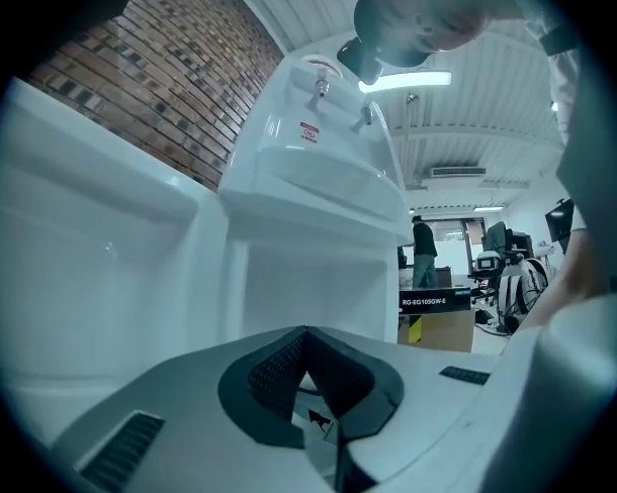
Question: Tell which is farther away: the spot at pixel (279, 343) or the spot at pixel (437, 136).
[a] the spot at pixel (437, 136)
[b] the spot at pixel (279, 343)
Answer: a

Question: For the spot at pixel (395, 170) and the spot at pixel (240, 111), which is farther from the camera?
[a] the spot at pixel (240, 111)
[b] the spot at pixel (395, 170)
Answer: a

Question: the spot at pixel (405, 293) or the spot at pixel (419, 123) nearer to camera
[a] the spot at pixel (405, 293)
[b] the spot at pixel (419, 123)
Answer: a

Question: At what distance from the camera does the spot at pixel (426, 307) appear?
[a] 800 millimeters
[b] 475 millimeters
Answer: b

Question: Length of the straight line joining the spot at pixel (426, 307) and the spot at pixel (405, 293)?
[a] 106 millimeters
[b] 315 millimeters
[c] 61 millimeters
[d] 183 millimeters
Answer: a

Question: Please give distance of the spot at pixel (240, 111) from the spot at pixel (419, 123).
[a] 4281 millimeters
[b] 1077 millimeters
[c] 2702 millimeters
[d] 1706 millimeters
Answer: c

Question: Say how far the spot at pixel (437, 136) is from the spot at pixel (395, 170).
[a] 3052 millimeters
[b] 4855 millimeters
[c] 1918 millimeters
Answer: a

